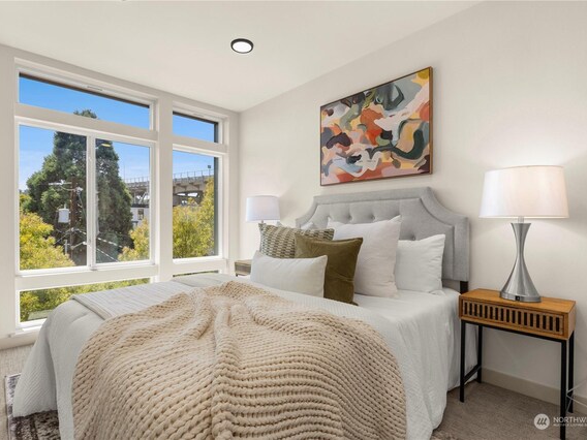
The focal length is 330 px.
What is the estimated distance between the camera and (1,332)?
2.76 meters

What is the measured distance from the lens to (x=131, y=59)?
3006mm

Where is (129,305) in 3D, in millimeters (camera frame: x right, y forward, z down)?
(-836, 1665, 434)

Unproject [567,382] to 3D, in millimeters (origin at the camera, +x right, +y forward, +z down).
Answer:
(1553, 1958, 923)

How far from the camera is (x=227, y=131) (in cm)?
444

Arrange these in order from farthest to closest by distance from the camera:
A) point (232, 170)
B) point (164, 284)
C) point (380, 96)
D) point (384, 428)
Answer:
1. point (232, 170)
2. point (380, 96)
3. point (164, 284)
4. point (384, 428)

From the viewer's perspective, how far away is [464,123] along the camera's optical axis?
2.42 meters

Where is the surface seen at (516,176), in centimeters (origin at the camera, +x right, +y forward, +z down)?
(118, 182, -23)

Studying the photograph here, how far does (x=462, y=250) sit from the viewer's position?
234 cm

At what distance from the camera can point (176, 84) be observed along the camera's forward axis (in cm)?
355

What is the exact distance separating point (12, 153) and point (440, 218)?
3582 millimetres

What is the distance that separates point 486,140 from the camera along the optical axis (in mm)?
2314

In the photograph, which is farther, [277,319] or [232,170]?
[232,170]

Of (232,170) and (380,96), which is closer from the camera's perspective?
(380,96)

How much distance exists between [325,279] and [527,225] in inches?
46.9

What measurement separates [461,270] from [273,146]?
2.47m

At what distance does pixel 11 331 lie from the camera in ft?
9.24

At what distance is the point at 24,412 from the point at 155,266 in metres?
2.07

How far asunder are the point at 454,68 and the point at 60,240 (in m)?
3.76

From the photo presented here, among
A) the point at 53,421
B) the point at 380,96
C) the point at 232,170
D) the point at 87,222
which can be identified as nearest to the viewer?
the point at 53,421

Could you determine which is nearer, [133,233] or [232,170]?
[133,233]

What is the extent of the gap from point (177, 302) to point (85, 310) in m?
0.51

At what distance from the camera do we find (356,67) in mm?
3079
